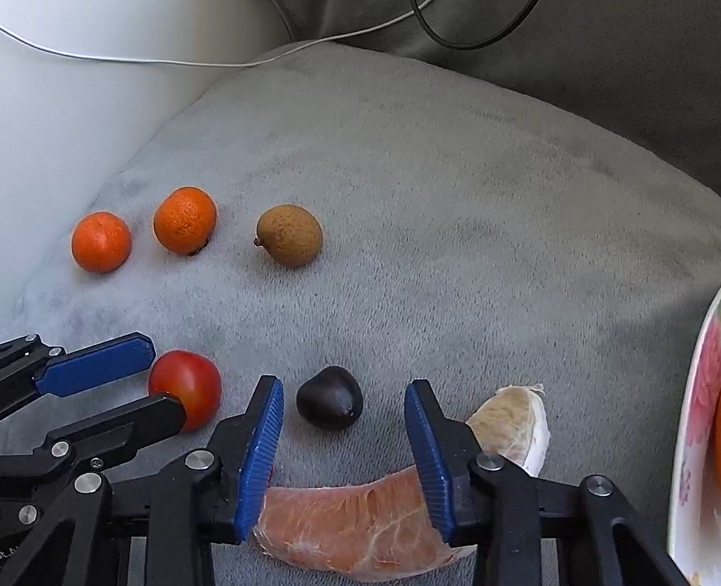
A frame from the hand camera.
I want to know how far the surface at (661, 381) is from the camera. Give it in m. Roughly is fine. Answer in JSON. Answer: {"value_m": 0.11}
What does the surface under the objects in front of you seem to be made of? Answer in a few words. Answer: Soft, plush grey fabric
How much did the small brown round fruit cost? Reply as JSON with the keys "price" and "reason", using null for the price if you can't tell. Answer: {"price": null, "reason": "The photo doesn't show what the fruit cost."}
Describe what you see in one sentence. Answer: Black gripper fingers with blue pads are held over a grey fabric surface scattered with small orange, brown, red and dark round items and a peeled citrus segment, with part of a patterned dish at the right edge.
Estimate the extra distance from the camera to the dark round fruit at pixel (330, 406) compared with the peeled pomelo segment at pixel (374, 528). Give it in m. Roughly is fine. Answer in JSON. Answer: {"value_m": 0.03}
